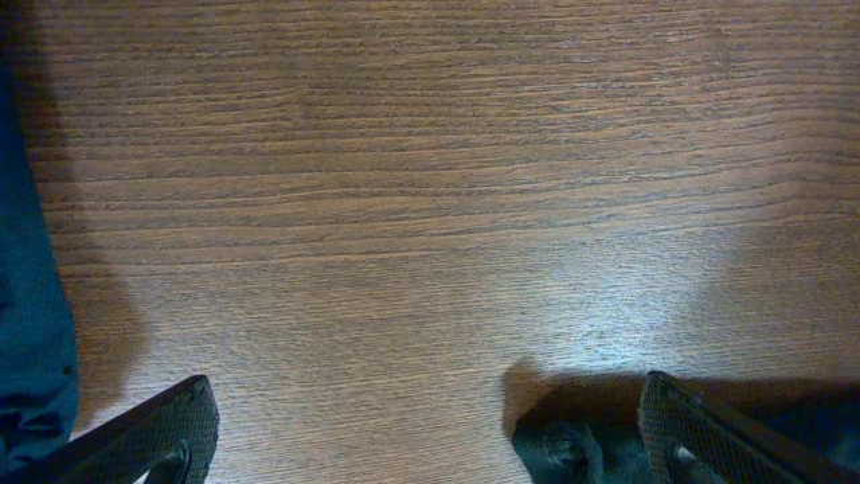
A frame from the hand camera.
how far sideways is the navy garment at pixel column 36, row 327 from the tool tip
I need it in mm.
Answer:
The left-right offset of the navy garment at pixel column 36, row 327 with respect to the end effector is 133 millimetres to the left.
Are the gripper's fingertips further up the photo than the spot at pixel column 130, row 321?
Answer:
No.
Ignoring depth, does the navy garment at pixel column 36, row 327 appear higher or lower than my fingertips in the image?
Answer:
In the image, the navy garment at pixel column 36, row 327 appears higher than the fingertips.
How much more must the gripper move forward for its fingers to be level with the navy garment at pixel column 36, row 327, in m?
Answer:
For the fingertips to be even with the navy garment at pixel column 36, row 327, the arm must advance 0.047 metres.
